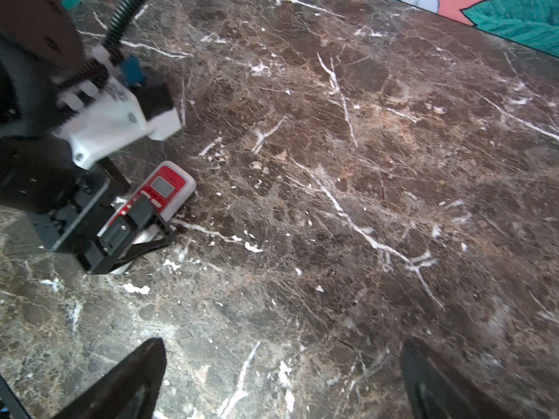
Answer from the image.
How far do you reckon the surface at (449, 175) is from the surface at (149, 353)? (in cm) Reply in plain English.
Around 33.5 centimeters, point to point.

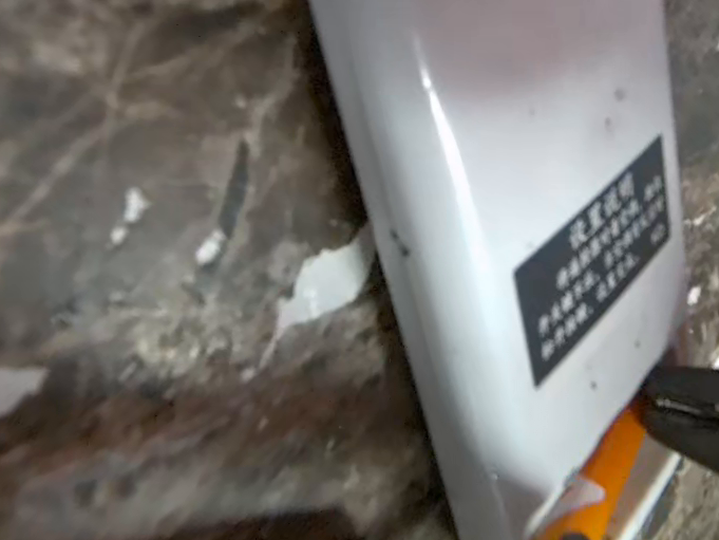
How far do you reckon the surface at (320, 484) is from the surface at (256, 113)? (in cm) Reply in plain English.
Around 4.5 centimeters, point to point.

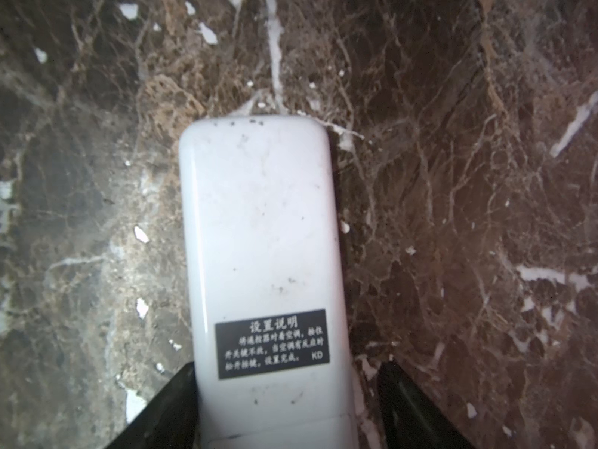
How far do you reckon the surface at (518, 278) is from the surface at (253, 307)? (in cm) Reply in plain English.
Around 12.2 centimeters, point to point.

